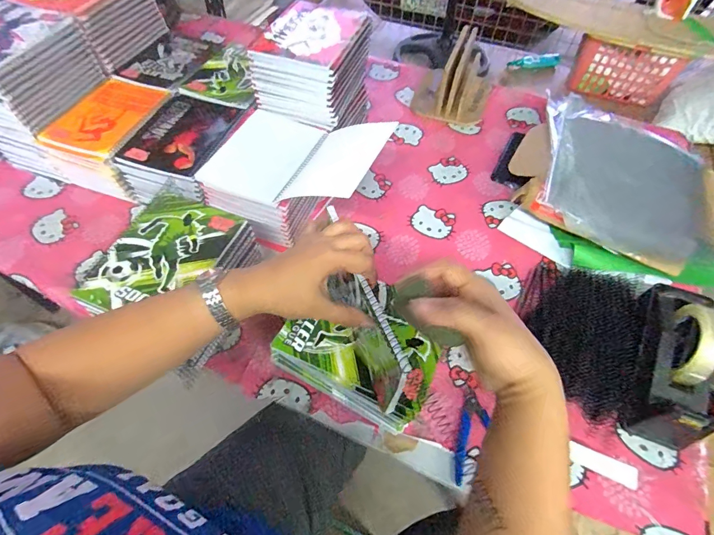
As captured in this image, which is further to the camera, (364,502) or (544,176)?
(364,502)

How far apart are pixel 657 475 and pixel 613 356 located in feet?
0.498

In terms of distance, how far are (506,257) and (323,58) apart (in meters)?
0.459

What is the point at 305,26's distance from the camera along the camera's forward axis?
0.694 m

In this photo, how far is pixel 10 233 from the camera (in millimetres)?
712

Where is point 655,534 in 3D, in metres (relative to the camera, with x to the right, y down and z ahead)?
(0.358, 0.320, 0.460)

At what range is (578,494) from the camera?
480 mm

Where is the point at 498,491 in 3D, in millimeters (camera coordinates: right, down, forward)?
(103, 164, 281)

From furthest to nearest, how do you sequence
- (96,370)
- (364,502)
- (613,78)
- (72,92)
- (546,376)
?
(613,78) → (364,502) → (72,92) → (96,370) → (546,376)

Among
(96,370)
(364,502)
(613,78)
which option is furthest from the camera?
(613,78)

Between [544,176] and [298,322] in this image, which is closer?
[298,322]

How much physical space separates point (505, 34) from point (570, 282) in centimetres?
146.1

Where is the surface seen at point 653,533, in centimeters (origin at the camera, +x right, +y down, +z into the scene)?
(35.6, 31.9, 46.1)

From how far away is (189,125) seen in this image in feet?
2.316

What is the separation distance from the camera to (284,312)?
0.363 m

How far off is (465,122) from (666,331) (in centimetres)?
58.2

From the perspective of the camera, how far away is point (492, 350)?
0.288 meters

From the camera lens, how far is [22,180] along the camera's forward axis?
780mm

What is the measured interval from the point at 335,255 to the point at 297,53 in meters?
0.466

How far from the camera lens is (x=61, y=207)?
74.4 centimetres

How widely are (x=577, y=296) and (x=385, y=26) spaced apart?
1609mm

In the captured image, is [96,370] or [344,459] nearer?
[96,370]

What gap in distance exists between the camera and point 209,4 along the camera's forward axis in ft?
3.811
